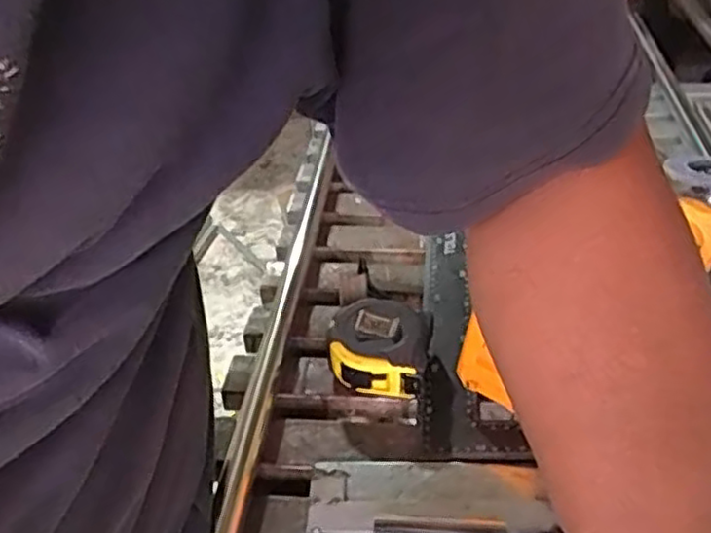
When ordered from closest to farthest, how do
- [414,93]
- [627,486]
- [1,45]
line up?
1. [1,45]
2. [627,486]
3. [414,93]

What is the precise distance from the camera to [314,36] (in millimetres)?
224

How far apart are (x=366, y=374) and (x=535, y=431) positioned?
30.1 centimetres

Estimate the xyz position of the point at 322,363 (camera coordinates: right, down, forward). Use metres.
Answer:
(-0.028, 0.088, 0.623)

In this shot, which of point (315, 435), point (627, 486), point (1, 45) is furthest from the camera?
point (315, 435)

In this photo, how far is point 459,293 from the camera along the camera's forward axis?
0.68 metres

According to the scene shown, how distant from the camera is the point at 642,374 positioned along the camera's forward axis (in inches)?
9.78

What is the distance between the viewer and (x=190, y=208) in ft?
0.82

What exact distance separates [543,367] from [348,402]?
1.098ft

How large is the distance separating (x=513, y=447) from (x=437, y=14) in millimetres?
360

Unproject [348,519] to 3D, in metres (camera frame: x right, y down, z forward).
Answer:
(-0.005, 0.175, 0.471)

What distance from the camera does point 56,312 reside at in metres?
0.24

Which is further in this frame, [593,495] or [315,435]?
[315,435]

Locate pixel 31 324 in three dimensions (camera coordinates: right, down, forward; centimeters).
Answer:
(-10.7, 2.0, 23.8)

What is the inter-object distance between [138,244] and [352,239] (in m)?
0.55

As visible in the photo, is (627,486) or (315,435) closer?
(627,486)

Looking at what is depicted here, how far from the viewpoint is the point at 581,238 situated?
279 mm

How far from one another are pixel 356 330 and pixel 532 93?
1.095 ft

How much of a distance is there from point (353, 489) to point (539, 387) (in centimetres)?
25.9

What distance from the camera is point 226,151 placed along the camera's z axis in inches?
9.33

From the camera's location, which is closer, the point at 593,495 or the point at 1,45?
the point at 1,45

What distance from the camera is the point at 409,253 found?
0.77 meters

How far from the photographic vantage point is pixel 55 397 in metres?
0.24
